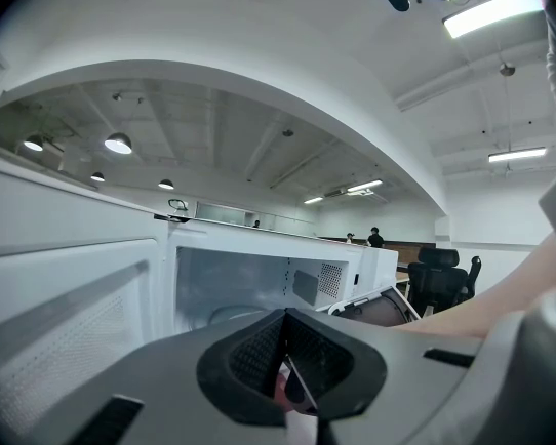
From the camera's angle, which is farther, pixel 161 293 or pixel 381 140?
pixel 381 140

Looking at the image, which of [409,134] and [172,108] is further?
[172,108]

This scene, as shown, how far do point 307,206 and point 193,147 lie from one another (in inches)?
169.20

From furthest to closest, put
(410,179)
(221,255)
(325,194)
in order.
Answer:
(325,194) → (410,179) → (221,255)

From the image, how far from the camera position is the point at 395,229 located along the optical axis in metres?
3.962

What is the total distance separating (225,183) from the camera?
5.156 m

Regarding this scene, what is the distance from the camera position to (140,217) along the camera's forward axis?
8.3 centimetres

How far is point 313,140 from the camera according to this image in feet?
10.378

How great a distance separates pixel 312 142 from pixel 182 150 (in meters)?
3.712

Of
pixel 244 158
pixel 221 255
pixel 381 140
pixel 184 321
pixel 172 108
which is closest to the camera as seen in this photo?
pixel 184 321

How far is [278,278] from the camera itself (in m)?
0.475

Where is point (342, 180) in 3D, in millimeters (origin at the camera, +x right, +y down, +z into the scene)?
(1939, -1278, 4439)

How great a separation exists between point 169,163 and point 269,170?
338.7 cm

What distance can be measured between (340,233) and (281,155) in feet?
11.132

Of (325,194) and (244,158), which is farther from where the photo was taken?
(325,194)

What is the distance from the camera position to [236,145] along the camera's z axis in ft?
12.276

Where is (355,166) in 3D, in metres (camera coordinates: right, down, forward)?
(1.977, -1.456, 3.628)

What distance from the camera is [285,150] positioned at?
3.648 metres

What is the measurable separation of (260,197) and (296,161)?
205.7 cm

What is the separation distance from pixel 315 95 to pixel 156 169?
5.460 m

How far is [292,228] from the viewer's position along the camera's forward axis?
18.874ft

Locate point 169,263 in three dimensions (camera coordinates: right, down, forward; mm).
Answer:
(-120, 44, 148)

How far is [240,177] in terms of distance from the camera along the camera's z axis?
5.347m
